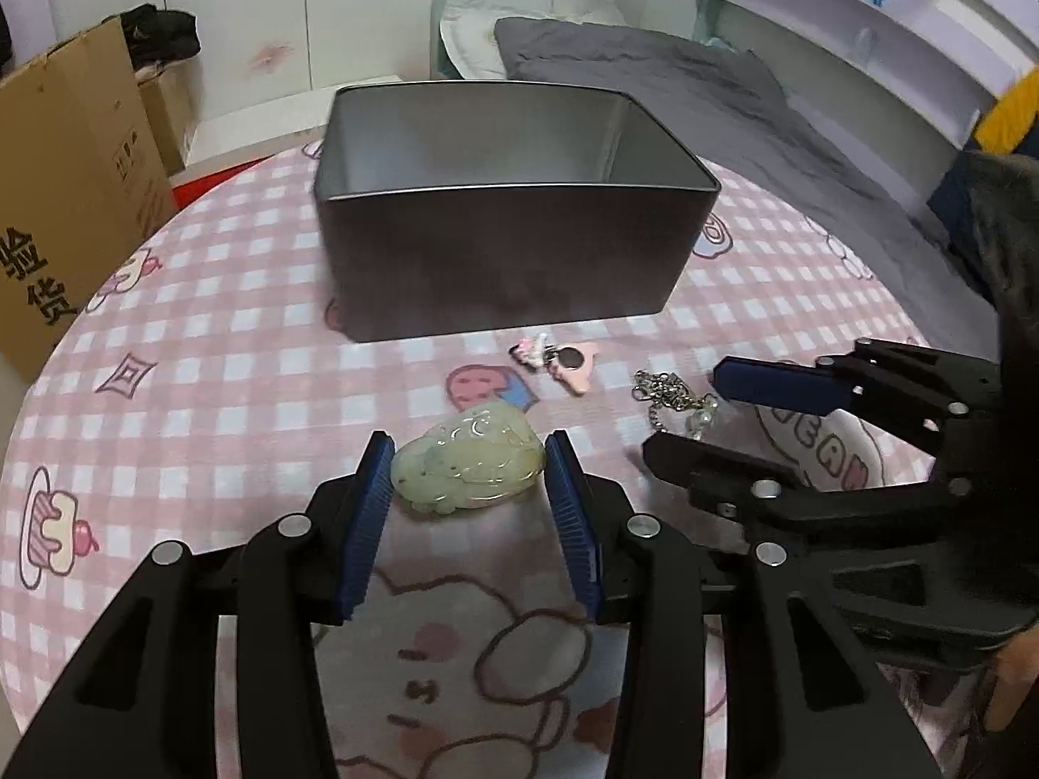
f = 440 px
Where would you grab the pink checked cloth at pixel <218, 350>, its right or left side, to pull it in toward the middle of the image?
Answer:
Right
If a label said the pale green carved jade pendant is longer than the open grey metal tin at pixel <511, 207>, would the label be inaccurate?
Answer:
Yes
